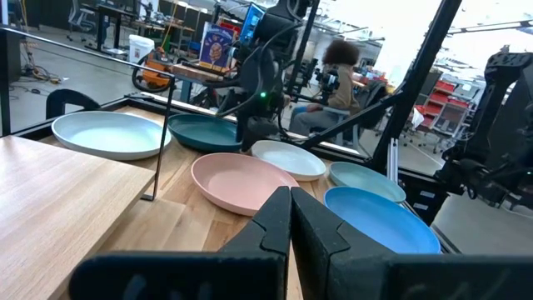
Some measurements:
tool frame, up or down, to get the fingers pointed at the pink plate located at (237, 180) Down.
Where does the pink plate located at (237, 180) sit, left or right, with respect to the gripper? Left.
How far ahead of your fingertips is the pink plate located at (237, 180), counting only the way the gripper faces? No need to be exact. 38 cm.
